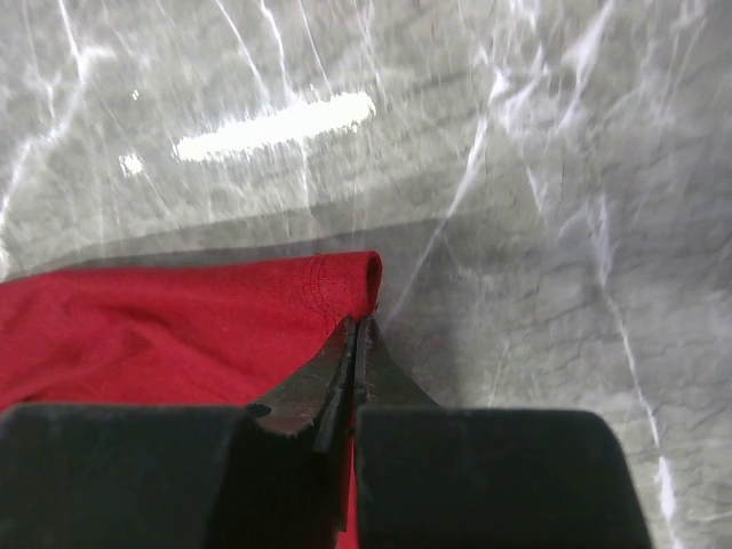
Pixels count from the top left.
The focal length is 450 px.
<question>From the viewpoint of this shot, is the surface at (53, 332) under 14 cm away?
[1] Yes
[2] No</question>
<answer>2</answer>
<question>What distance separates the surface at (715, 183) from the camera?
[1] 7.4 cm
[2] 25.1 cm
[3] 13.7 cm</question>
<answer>3</answer>
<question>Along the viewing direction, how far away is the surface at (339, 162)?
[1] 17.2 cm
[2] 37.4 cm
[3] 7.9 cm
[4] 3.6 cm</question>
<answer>1</answer>
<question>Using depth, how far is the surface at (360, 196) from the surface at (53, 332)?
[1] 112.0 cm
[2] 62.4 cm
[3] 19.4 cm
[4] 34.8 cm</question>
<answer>3</answer>
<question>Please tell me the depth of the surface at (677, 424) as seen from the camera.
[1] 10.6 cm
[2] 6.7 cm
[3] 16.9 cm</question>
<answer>3</answer>
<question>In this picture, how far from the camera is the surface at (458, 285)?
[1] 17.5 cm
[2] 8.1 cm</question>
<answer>1</answer>
